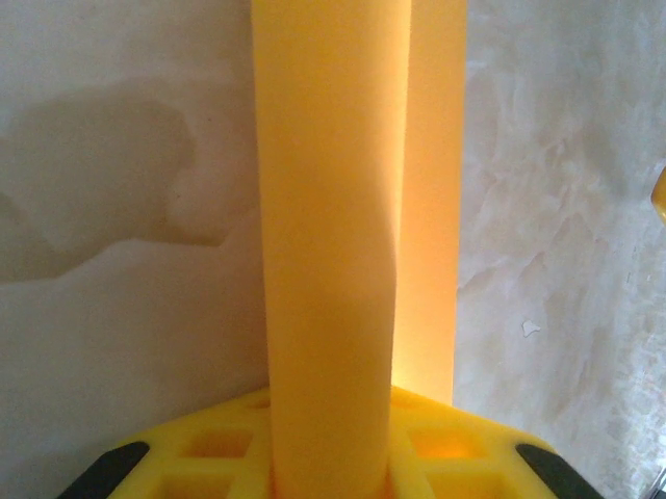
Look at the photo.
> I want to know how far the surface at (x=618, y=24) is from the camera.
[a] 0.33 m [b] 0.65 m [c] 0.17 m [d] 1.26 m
c
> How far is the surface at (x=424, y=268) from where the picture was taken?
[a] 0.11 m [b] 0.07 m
a
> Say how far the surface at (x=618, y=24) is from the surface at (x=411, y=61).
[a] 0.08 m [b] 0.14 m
b
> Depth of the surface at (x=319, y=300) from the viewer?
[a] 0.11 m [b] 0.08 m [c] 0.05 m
c
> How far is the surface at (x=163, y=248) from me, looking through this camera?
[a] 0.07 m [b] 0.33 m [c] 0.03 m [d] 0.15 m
a
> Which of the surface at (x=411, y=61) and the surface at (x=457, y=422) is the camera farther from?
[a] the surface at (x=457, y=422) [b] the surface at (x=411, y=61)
b
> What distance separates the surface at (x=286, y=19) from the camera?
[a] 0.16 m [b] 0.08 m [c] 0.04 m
c
